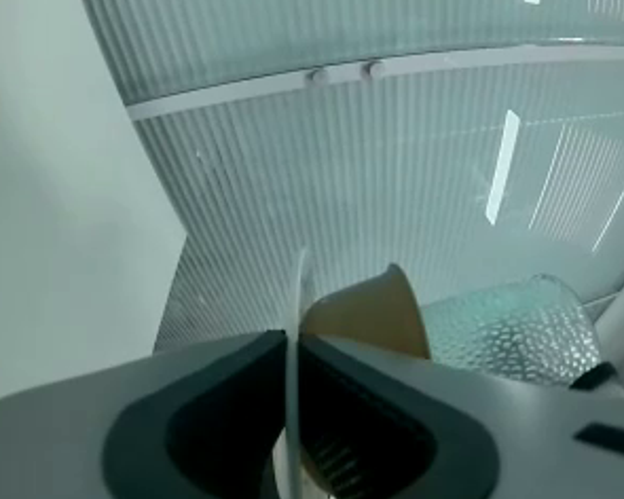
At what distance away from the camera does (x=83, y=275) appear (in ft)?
1.14

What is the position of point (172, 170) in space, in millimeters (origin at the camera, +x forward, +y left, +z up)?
(628, 299, 164)

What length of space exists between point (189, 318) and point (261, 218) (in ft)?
1.80

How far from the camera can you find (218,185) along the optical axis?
668 mm

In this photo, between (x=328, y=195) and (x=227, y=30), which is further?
(x=328, y=195)

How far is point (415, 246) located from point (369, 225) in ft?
0.55

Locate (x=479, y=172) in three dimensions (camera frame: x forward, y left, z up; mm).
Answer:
(699, -399, 172)

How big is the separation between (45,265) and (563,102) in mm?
965

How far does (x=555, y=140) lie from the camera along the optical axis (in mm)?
644

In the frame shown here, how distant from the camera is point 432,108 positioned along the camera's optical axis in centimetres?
56.8

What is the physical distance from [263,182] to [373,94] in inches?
11.64

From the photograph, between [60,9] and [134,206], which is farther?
[134,206]

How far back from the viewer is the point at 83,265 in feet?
1.14

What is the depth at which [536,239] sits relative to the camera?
90.6 centimetres

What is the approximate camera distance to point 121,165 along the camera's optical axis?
43.0 cm

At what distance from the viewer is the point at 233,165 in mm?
635

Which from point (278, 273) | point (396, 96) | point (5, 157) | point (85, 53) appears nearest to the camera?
point (5, 157)
